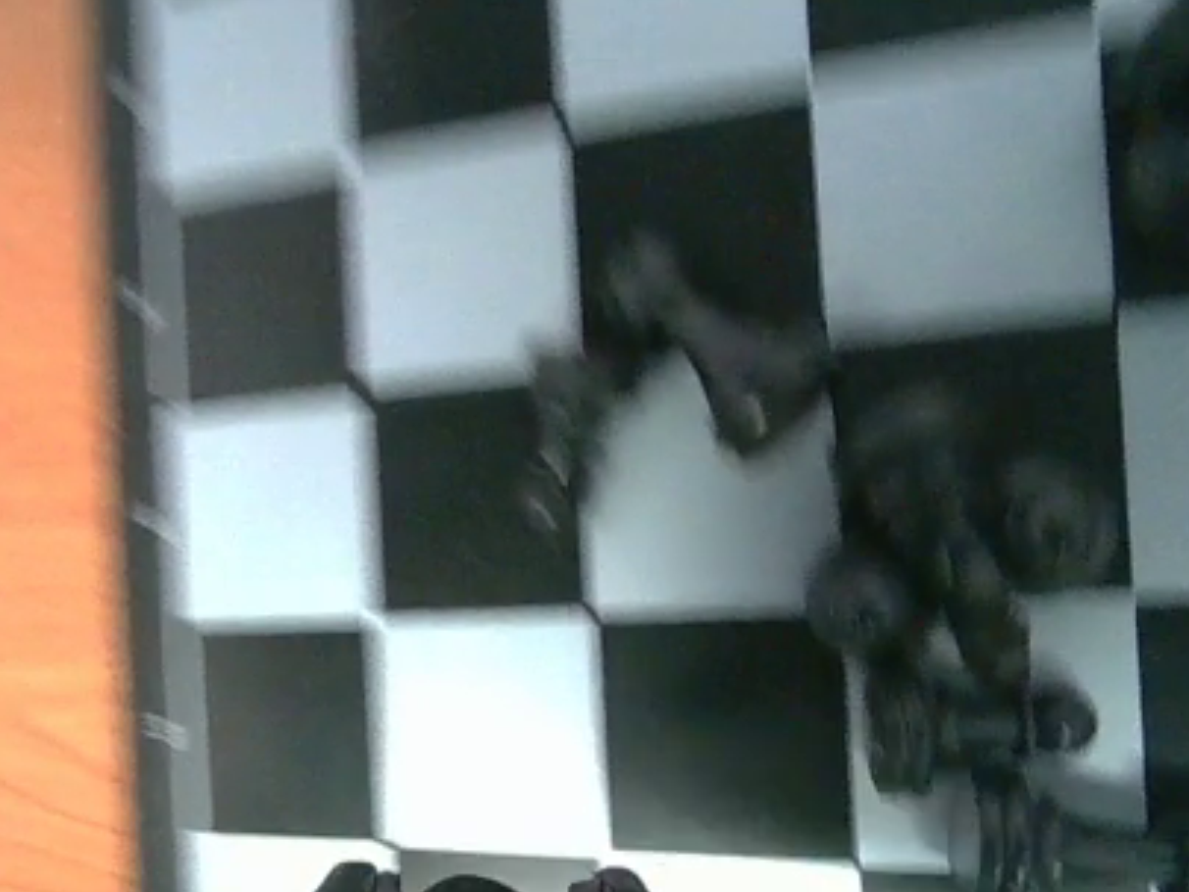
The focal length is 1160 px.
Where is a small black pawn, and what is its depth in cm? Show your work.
Location: (931, 725)
Edges: (869, 730), (1096, 730)
Size in the image = 1096 − 869 = 227 px
Physical size ≈ 2.5 cm
Distance = focal length × physical size / size in the image = 1160 × 2.5 / 227 = 12.8 cm
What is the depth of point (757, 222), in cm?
14.4
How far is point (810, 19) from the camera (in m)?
0.141
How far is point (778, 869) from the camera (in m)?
0.144
